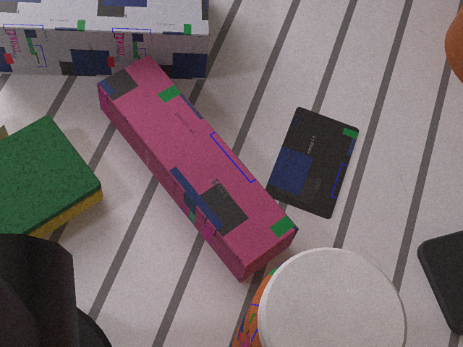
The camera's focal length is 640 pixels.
How far away does the card seen at <312, 163> sit from the point where this was shot? Measure in m. 0.496 m
Check if the box seen at <196, 168> is closer to camera than the point at <262, 111>. (Y/N) Y
At what distance from the camera does the point at <180, 218> appear? Measure in m. 0.465 m
Distance of the point at <77, 299> from the lens? Measure in m. 0.432 m
What's the range from the camera to the point at <287, 297>? Measure in m. 0.299 m
